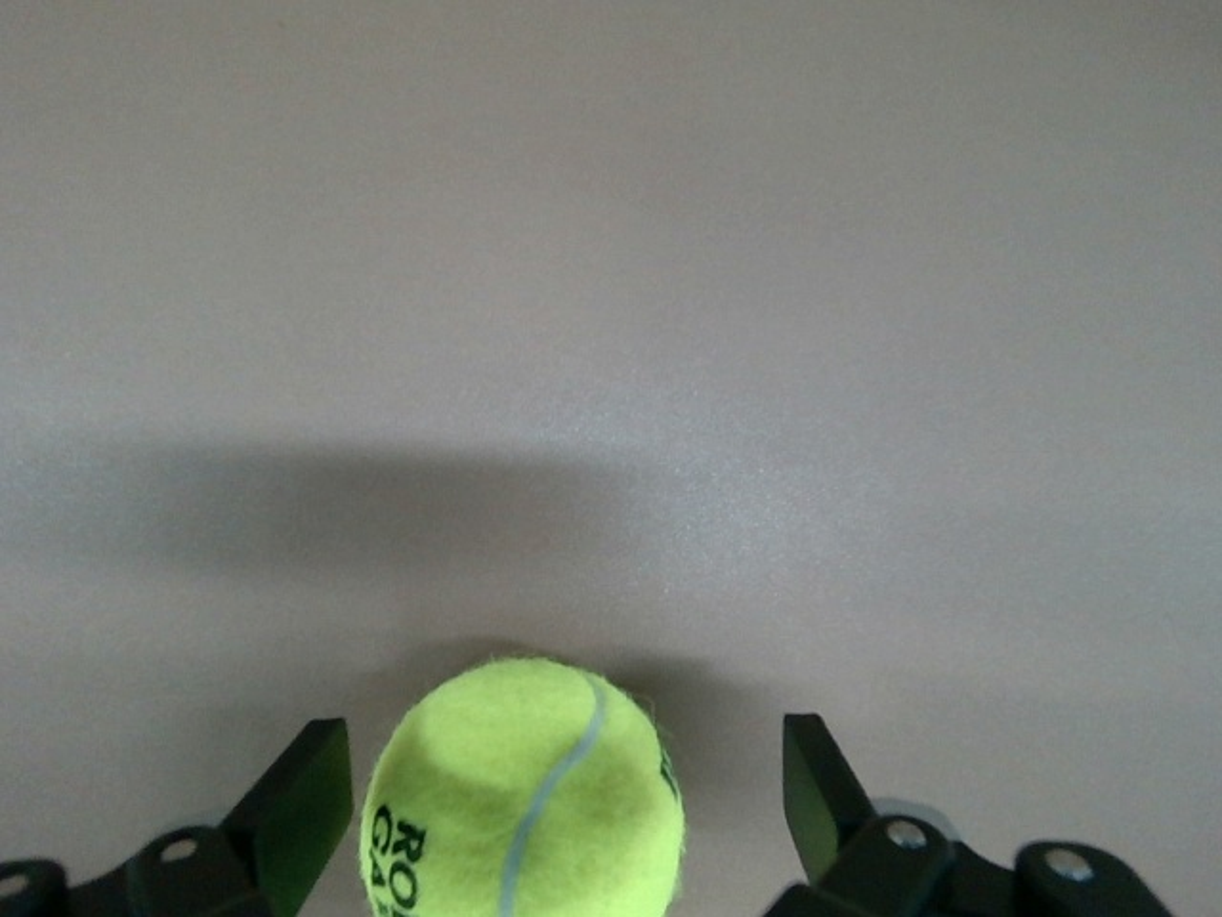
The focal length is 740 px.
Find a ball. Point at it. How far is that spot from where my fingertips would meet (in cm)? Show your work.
Where the fingertips would meet: pixel (567, 730), depth ~ 16.4 cm
Ball: pixel (524, 797), depth ~ 15.0 cm
Forward = object depth - fingertip depth = 15.0 - 16.4 = -1.4 cm
Right of the fingertips ~ -0.8 cm
Down from the fingertips ~ 0.9 cm
Straight-line distance = sqrt(forward**2 + right**2 + down**2) = sqrt((-1.4)**2 + (-0.8)**2 + 0.9**2) = 1.8 cm
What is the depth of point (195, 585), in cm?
18.7
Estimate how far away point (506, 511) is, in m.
0.196
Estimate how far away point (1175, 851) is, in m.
0.214
